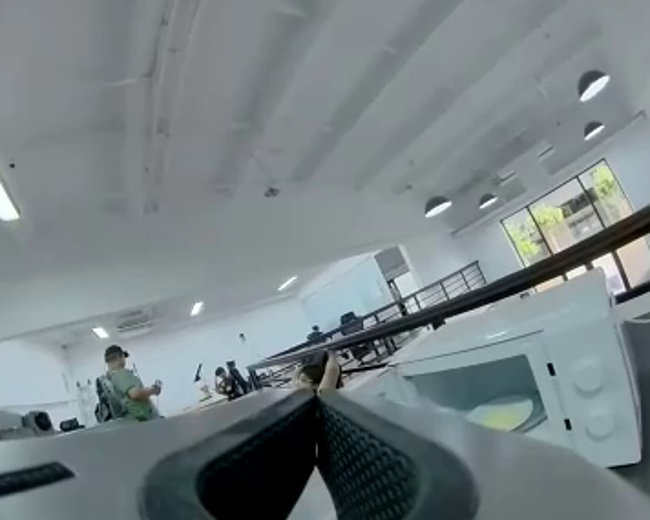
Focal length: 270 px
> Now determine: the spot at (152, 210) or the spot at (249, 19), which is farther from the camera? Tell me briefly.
The spot at (152, 210) is more distant.
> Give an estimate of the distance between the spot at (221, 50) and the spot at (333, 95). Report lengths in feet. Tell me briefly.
Somewhere around 5.4ft.
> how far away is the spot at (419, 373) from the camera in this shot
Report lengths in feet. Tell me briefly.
Approximately 1.8ft.
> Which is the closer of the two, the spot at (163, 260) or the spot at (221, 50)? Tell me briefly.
The spot at (221, 50) is nearer.
